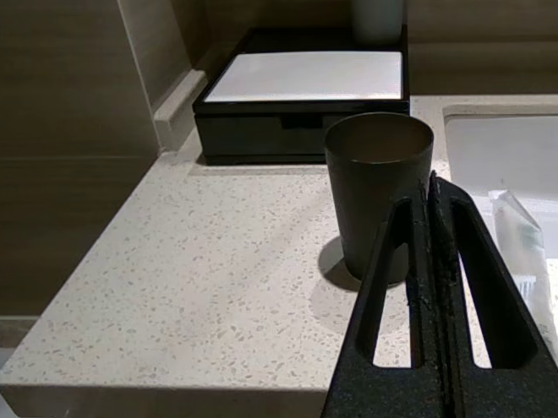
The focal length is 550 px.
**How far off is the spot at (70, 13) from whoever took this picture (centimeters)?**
Approximately 58.7 centimeters.

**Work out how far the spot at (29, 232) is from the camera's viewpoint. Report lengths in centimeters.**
Approximately 77.6 centimeters.

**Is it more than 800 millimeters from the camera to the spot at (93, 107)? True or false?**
False.

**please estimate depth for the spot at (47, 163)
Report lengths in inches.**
Approximately 27.6 inches.

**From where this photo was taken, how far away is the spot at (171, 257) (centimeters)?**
Approximately 49.2 centimeters.

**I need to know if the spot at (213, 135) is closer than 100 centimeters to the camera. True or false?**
True.

